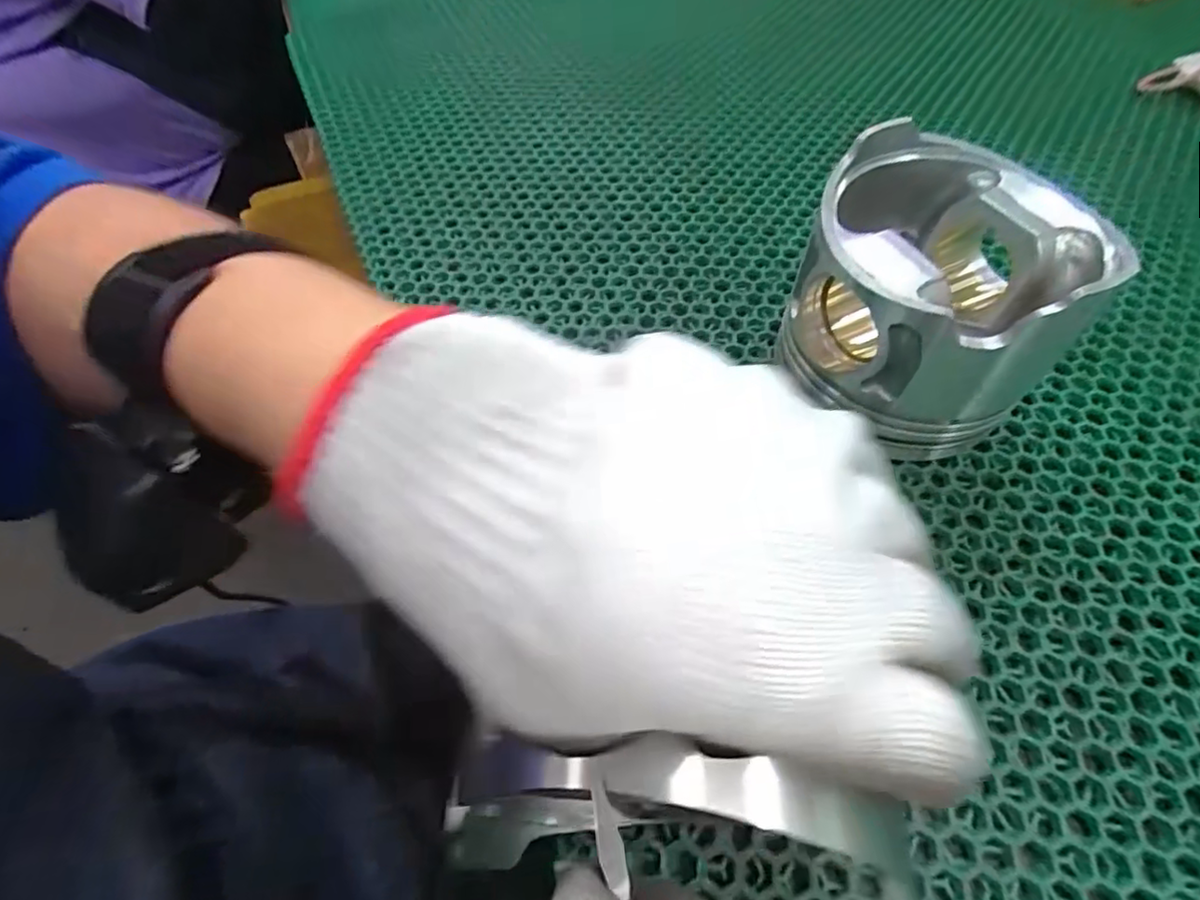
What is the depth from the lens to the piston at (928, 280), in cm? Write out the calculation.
Edge pixels: (1019, 164), (833, 407)
Real size across the view ≈ 13.9 cm
Size in pixels = sqrt((1019 - 833)^2 + (407 - 164)^2) = 306 px
Focal length ≈ 590 px
Distance from the camera = focal length * real size / size in pixels = 590 * 13.9 / 306 = 26.8 cm
